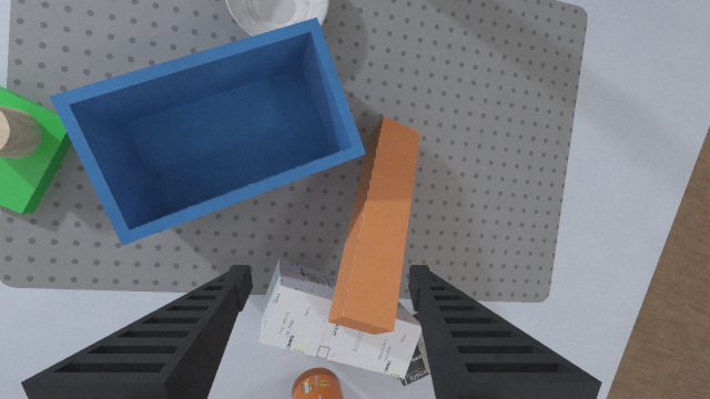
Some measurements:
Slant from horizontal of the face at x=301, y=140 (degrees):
0
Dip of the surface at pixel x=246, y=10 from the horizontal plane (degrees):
45
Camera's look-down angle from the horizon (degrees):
77
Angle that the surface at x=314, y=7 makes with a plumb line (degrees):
45
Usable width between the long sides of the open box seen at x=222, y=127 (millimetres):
96
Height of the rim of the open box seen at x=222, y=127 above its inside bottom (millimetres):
98
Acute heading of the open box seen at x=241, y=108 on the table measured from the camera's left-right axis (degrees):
21
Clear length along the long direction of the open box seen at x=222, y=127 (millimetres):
180
